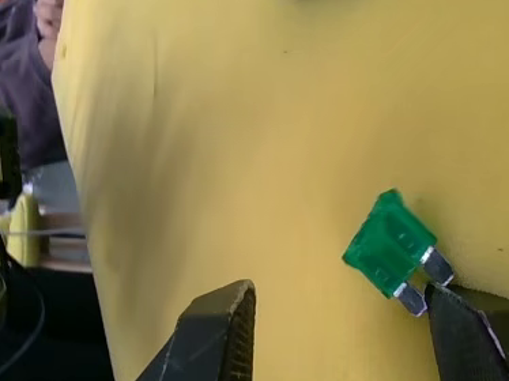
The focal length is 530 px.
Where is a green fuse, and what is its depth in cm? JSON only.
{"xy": [392, 245], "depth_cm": 9.8}
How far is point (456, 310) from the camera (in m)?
0.085
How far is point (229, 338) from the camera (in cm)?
7.5
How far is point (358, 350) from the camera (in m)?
0.113
